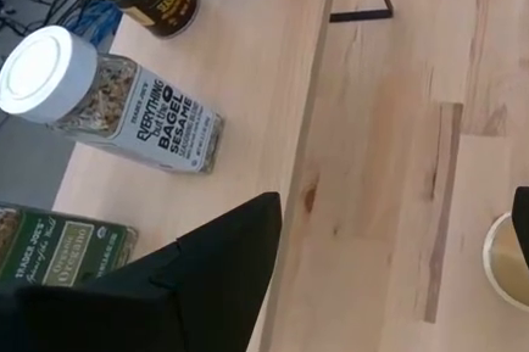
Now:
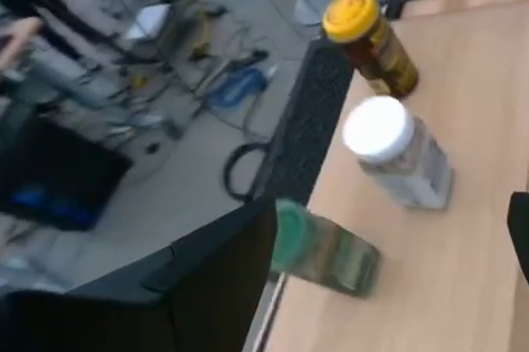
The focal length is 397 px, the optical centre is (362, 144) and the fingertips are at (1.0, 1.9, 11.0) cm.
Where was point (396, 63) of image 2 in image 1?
out of view
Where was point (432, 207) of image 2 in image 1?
[186, 170]
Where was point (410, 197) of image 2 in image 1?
[152, 161]
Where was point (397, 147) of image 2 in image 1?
[66, 99]
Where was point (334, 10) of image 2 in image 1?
out of view
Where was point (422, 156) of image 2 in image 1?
[130, 108]
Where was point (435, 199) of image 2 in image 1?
[185, 160]
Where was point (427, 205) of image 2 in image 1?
[178, 168]
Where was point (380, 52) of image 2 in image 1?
out of view
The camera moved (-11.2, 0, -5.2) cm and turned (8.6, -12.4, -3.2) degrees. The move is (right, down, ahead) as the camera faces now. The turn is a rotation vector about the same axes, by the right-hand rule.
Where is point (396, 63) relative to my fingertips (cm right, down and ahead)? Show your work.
Same point in image 1: out of view, so can't triangulate
Depth ≈ 36.0 cm
Right of the camera = (x - centre x) · depth / focal length = (396 - 362) · 36.0 / 397 = 3.1 cm
Down from the camera = (y - centre y) · depth / focal length = (63 - 144) · 36.0 / 397 = -7.3 cm
From the fingertips = (right, down, depth) - fingertips = (3.1, -7.3, 36.0) - (1.0, 1.9, 11.0) = (2.1, -9.2, 25.0) cm
Between the fingers? no
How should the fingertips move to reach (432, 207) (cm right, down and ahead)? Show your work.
Same point in image 1: (186, 170)
Lens distortion: small
Corrected for the turn = (186, 170) rotated by (-8.6, 12.4, 3.2) degrees = (276, 220)
Shift in x = 276 - 432 = -156 px
Pixels from centre = 276 - 362 = -86 px
Depth = (focal length · move right - pixels from centre · move ahead) / shift = (397 · (-11.2) - (-86) · (-5.2)) / (-156) = (-4446.4 - 447.2) / (-156) = -4893.6 / (-156) = 31.4 cm
Right of the camera = (x - centre x) · depth / focal length = (432 - 362) · 31.4 / 397 = 5.5 cm
Down from the camera = (y - centre y) · depth / focal length = (207 - 144) · 31.4 / 397 = 5.0 cm
From the fingertips = (right, down, depth) - fingertips = (5.5, 5.0, 31.4) - (1.0, 1.9, 11.0) = (4.5, 3.1, 20.4) cm
Between the fingers? no
